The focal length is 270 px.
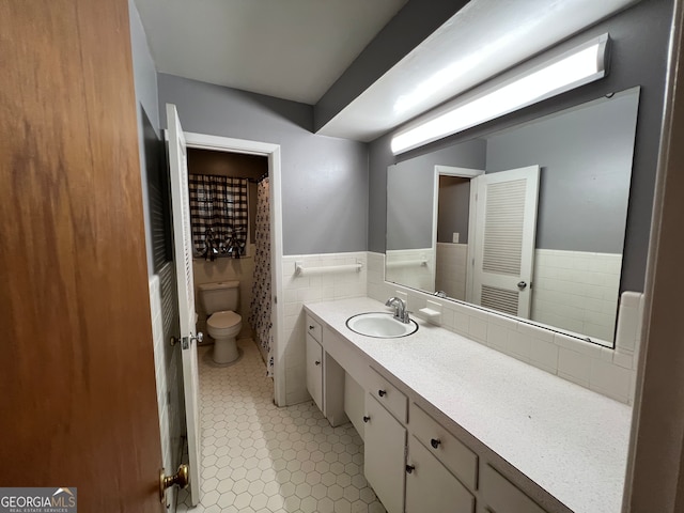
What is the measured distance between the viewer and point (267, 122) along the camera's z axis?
189 cm

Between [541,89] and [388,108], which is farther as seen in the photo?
[388,108]

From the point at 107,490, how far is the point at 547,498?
862mm

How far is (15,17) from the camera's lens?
0.27 meters

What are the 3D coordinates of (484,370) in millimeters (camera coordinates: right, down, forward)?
(589, 470, 1128)

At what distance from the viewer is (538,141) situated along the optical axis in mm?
1156

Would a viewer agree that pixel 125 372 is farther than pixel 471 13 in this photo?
No

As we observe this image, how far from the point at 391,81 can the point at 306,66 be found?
562mm

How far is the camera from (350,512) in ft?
4.41

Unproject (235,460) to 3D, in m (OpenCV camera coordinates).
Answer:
(-0.64, 1.23, 1.65)

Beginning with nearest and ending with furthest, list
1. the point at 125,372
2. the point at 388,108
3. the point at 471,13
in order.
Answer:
the point at 125,372, the point at 471,13, the point at 388,108

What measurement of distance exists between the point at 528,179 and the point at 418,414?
1.09 meters

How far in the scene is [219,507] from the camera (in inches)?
54.2

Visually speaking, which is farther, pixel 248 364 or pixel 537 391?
pixel 248 364

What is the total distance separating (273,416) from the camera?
2.03 meters

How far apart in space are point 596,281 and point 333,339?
1269 millimetres

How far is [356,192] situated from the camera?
7.36ft

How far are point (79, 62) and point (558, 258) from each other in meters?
1.49

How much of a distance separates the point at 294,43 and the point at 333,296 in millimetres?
1628

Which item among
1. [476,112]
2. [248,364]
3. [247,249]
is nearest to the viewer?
[476,112]

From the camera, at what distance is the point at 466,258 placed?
61.2 inches

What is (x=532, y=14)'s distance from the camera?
2.89ft

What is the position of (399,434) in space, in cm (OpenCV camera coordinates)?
(23, 72, 110)
